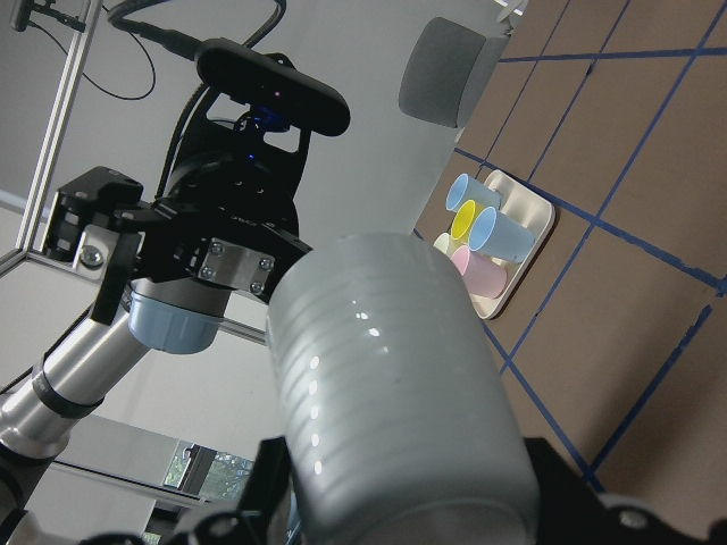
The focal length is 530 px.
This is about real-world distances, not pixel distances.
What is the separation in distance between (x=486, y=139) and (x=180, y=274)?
1060 millimetres

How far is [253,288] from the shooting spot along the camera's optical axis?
256 mm

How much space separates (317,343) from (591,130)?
2.643 ft

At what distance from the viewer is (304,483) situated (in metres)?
0.119

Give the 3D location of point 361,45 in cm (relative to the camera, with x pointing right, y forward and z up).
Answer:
(-1.5, 204.2, 87.7)

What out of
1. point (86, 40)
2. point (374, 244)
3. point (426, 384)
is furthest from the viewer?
point (86, 40)

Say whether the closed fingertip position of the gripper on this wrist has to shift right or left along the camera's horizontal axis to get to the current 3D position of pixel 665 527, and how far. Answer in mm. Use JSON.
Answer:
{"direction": "right", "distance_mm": 48}

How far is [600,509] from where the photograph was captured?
0.112 m

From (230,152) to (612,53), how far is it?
0.764m

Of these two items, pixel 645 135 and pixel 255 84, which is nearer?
pixel 255 84

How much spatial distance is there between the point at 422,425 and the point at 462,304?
4.5 cm

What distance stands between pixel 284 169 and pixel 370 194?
1.973 m

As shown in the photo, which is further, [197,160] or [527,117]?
[527,117]

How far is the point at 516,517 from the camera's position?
111 millimetres

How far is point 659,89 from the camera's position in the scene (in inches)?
27.54

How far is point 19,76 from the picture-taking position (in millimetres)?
2108

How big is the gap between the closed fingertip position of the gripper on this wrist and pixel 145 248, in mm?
147

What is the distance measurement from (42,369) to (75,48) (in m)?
0.987

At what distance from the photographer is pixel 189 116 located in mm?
335

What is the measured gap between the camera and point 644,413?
53.3 centimetres

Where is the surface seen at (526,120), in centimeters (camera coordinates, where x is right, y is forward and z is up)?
(31.7, 104.3, 30.0)

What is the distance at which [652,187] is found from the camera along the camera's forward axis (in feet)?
2.106

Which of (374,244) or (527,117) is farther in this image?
(527,117)

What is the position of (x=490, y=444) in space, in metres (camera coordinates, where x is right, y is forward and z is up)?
(0.026, 0.110, -0.036)

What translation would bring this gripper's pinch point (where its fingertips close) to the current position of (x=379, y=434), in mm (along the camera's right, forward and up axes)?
(-9, -49, 24)

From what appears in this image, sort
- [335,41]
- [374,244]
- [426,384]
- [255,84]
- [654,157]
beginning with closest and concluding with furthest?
[426,384] → [374,244] → [255,84] → [654,157] → [335,41]

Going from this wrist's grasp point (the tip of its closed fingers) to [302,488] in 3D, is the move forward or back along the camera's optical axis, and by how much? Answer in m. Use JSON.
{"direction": "back", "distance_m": 0.039}
